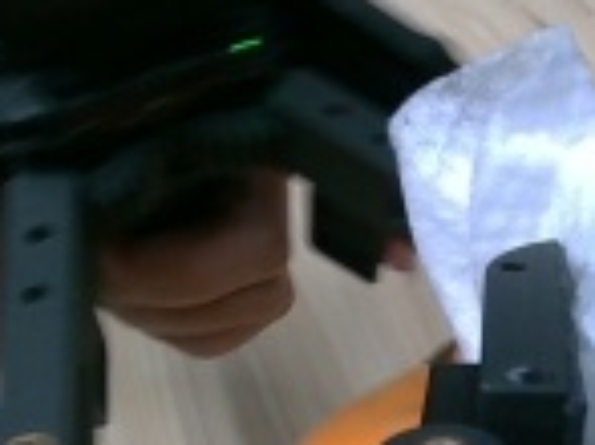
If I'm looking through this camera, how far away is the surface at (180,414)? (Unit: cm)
29.2 centimeters

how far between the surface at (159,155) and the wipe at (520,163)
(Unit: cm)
6.6 centimeters

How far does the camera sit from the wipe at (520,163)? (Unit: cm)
12.3 centimeters

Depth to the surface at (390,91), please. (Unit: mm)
166 millimeters

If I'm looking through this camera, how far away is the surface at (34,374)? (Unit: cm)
13.2 centimeters

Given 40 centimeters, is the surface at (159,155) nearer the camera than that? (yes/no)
Yes

